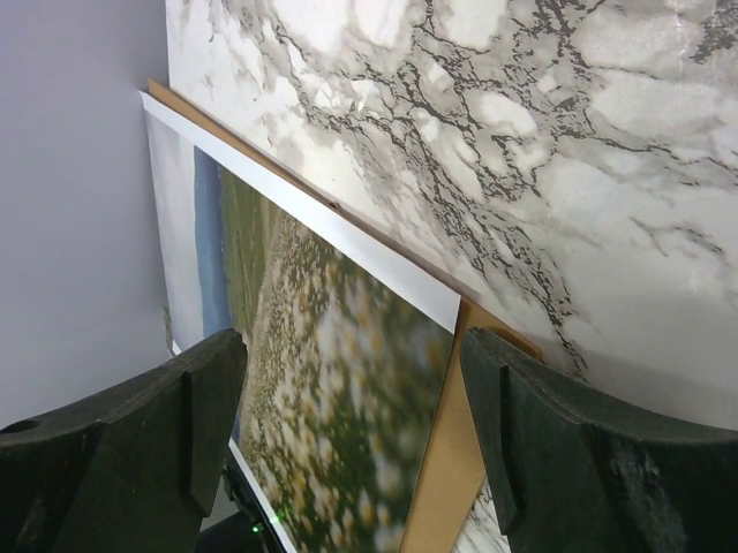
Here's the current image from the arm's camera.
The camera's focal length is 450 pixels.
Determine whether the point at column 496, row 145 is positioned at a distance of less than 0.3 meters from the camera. Yes
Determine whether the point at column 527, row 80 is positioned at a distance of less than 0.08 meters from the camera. No
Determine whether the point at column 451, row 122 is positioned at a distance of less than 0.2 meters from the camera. Yes
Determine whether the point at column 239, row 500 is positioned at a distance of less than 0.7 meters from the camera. Yes
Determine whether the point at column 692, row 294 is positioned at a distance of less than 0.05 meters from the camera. No
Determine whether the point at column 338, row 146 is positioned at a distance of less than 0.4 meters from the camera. Yes
